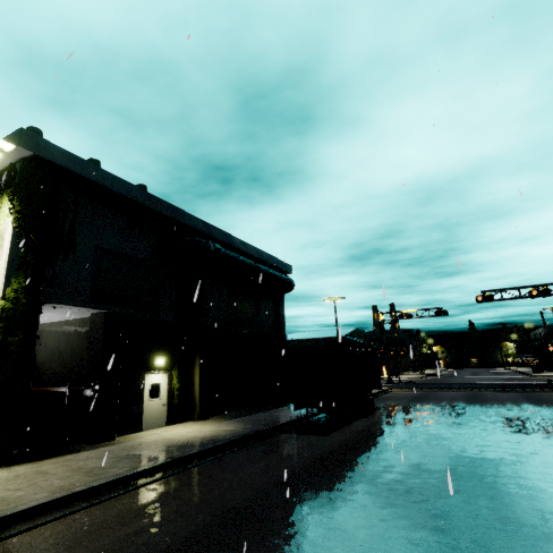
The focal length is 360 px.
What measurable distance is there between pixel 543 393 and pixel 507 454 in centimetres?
2472

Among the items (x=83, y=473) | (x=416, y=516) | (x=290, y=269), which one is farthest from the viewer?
(x=290, y=269)

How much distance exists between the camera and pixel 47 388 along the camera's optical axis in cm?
1423

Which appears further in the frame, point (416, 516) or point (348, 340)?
point (348, 340)

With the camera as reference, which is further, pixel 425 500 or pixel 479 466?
pixel 479 466

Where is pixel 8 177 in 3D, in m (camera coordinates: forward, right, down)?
(11.96, -9.51, -3.52)

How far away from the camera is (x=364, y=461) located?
11441 millimetres

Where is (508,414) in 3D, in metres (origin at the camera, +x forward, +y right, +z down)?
(20.68, 12.17, 7.24)

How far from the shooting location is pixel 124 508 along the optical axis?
7.88 m

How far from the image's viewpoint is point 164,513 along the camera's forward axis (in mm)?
7568

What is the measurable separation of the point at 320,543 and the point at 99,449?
30.8ft

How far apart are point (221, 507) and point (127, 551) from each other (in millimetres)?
2309

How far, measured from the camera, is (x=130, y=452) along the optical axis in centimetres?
1189

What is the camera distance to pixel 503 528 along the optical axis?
22.6 ft

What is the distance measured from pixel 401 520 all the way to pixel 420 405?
20394mm

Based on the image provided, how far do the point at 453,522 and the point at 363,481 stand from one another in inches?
109

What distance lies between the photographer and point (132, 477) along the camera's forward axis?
31.0 feet

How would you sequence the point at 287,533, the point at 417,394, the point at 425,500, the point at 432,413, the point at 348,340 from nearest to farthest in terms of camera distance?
the point at 287,533, the point at 425,500, the point at 432,413, the point at 417,394, the point at 348,340

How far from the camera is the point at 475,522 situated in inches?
280

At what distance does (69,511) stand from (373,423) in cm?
1446

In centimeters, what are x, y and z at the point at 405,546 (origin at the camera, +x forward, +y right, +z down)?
(622, 202, 432)

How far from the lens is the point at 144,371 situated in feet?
53.7

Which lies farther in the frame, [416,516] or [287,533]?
[416,516]
